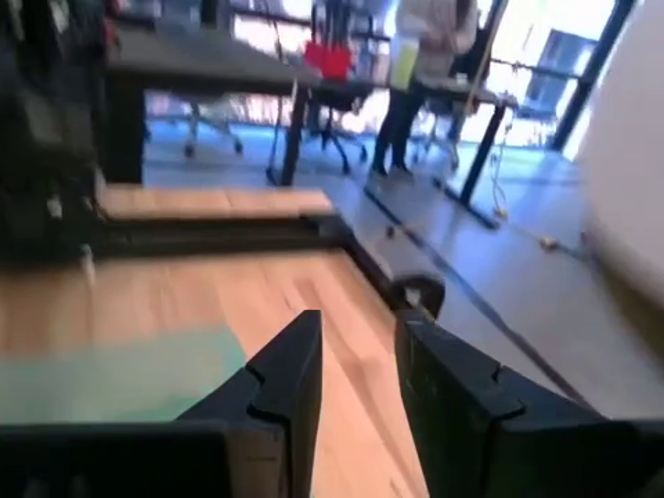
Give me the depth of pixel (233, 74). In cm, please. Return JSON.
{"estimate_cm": 79.7}
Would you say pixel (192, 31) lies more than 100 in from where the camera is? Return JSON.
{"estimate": false}
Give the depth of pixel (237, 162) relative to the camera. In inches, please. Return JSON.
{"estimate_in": 114.0}
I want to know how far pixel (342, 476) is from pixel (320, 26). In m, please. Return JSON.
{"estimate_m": 2.760}
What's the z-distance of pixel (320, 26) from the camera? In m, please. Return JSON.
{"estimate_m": 2.657}
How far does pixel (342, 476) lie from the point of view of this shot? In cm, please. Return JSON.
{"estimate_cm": 32.9}
